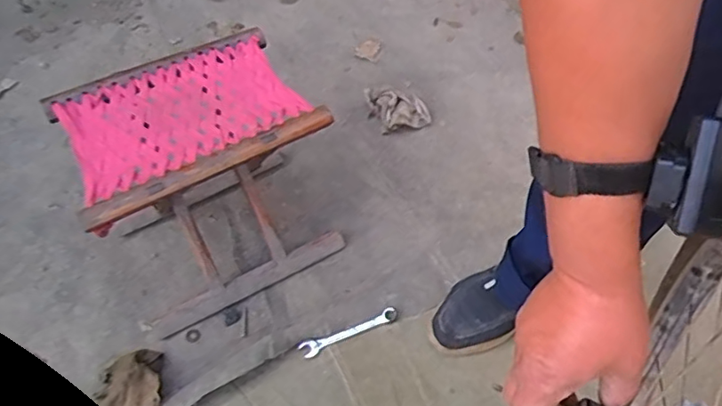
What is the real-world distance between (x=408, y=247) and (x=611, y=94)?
658mm

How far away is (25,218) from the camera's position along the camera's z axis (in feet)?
3.235

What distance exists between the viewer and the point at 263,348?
0.790 m

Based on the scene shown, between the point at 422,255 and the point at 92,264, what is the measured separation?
554mm

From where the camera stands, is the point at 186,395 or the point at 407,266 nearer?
the point at 186,395

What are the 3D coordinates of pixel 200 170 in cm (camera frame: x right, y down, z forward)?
(-19.3, -3.9, 67.0)

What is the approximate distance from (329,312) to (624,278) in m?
0.556

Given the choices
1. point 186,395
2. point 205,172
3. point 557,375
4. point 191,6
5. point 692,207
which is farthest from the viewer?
point 191,6

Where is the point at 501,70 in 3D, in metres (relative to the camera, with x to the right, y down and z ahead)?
(0.302, -0.283, 1.194)

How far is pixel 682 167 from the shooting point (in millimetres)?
316

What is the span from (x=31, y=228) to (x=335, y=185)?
538 millimetres

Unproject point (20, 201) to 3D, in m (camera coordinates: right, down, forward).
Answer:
(-0.622, -0.002, 1.018)

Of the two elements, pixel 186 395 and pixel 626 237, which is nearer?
pixel 626 237

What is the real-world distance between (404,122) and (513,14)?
1.463 ft

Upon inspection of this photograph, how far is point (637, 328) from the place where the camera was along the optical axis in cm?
36.4

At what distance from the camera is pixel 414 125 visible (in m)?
1.096

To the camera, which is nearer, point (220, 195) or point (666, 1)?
point (666, 1)

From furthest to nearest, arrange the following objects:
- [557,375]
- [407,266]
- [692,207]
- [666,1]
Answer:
[407,266]
[557,375]
[692,207]
[666,1]

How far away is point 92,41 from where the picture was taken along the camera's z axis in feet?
4.324

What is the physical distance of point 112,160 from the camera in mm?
679

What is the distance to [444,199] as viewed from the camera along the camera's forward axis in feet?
3.254

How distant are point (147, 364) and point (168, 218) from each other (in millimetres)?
289

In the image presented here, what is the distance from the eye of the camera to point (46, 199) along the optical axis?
101.6cm
